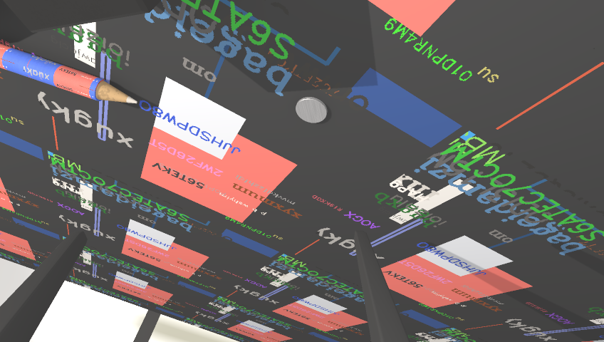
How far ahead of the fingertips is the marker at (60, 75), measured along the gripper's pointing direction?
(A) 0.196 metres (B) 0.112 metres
B
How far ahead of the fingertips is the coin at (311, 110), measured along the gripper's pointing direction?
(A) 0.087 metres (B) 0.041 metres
A
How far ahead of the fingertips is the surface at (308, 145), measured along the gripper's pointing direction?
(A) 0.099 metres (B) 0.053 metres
A
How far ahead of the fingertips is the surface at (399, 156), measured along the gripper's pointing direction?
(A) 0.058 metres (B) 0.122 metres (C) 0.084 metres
C
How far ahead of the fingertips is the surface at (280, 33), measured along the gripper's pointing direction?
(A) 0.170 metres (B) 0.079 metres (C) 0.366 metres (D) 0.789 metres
B
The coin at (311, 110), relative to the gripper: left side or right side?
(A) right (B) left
A
